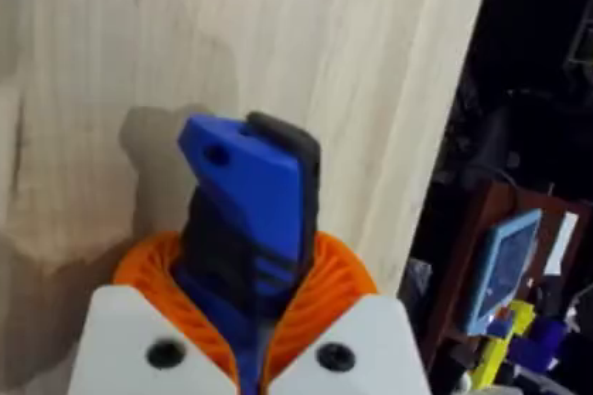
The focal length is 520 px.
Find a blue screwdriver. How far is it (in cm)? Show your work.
Position in the image: (239, 183)
Edges: (181, 257), (311, 264)
Apparent span = sqrt((311 - 181)^2 + (264 - 257)^2) = 130 px
True span ≈ 4.3 cm
Depth = focal length * true span / apparent span = 520 * 4.3 / 130 = 17.2 cm
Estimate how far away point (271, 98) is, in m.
0.22
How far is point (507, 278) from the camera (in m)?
1.11
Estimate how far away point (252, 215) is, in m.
0.16
